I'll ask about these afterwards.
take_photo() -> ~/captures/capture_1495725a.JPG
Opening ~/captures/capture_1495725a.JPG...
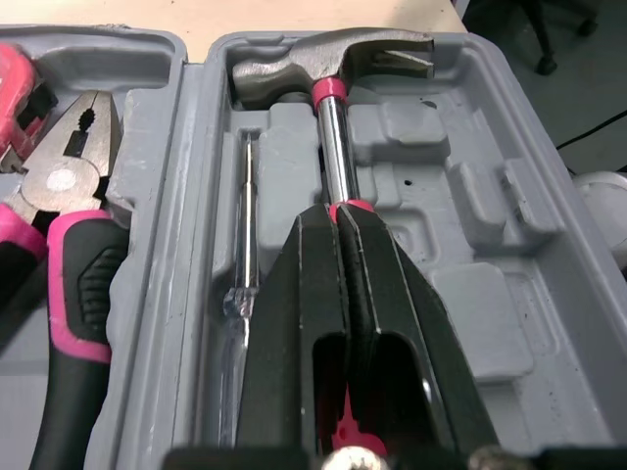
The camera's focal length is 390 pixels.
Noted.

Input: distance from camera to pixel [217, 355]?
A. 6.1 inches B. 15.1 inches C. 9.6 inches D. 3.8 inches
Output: D.
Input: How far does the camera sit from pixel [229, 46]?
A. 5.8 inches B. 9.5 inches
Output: A.
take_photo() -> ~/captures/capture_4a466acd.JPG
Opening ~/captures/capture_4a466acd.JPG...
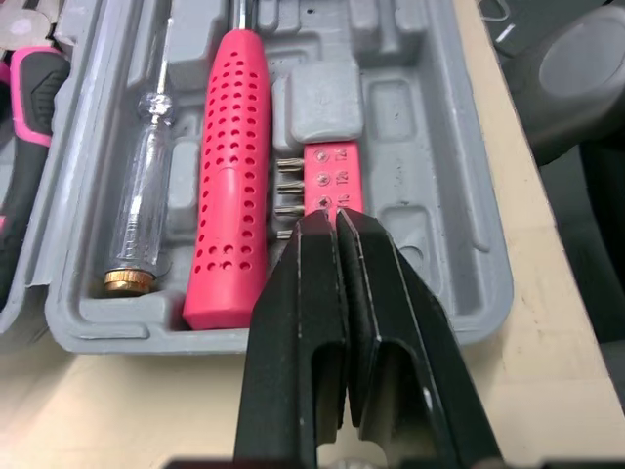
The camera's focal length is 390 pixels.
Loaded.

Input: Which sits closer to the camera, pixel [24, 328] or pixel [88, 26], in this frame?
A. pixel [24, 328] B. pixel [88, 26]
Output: A.
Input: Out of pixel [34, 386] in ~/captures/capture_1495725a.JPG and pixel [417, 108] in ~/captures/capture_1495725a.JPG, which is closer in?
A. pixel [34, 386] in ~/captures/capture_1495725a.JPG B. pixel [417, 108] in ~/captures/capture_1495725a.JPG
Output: A.
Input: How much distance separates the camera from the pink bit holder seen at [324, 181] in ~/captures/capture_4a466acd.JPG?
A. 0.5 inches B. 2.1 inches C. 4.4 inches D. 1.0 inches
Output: C.
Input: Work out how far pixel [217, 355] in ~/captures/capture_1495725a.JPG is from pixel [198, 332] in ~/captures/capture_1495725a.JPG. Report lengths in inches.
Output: 0.4 inches.
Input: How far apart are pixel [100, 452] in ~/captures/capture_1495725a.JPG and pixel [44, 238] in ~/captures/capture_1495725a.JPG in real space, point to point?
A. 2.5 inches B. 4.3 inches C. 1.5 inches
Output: A.
